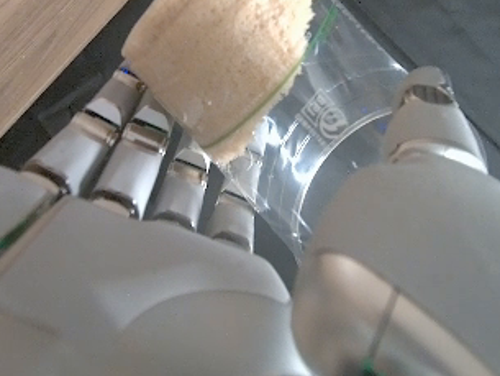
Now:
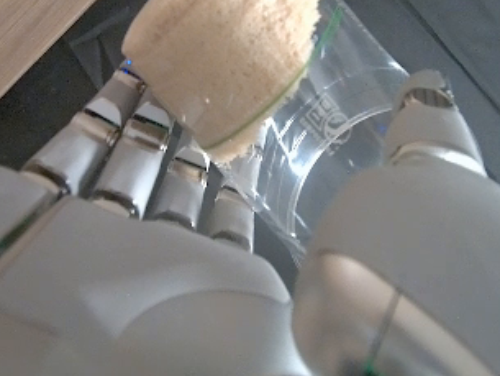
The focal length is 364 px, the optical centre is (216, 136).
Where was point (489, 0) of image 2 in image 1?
[481, 40]
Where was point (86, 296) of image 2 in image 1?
moved
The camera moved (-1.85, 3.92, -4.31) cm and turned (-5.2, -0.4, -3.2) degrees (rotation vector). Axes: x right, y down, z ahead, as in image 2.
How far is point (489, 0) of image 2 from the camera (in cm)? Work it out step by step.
Same point in image 1: (481, 40)
Lens distortion: small, but non-square pixels can throw off triangulation
Depth ≈ 60.3 cm
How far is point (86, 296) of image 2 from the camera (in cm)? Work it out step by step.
Same point in image 1: it moved, so can't triangulate
Depth ≈ 5.8 cm
